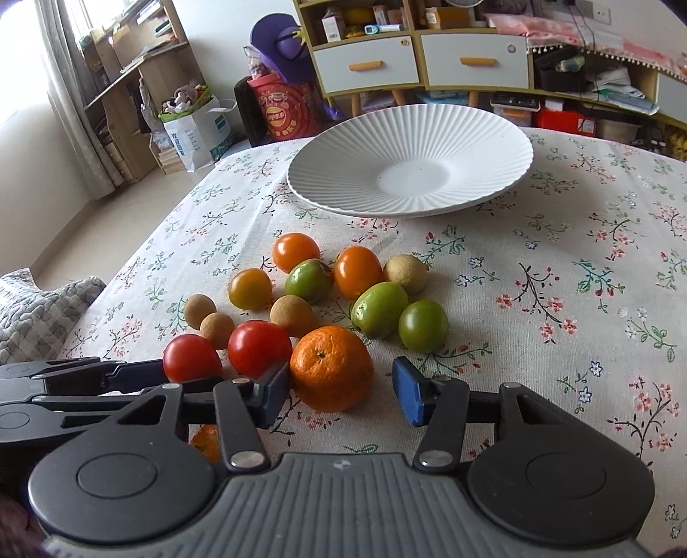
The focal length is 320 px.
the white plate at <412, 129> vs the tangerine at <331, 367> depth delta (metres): 0.158
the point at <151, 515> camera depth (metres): 0.035
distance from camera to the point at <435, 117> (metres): 0.289
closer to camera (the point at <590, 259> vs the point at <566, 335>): point at <566, 335>
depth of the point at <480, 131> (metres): 0.253
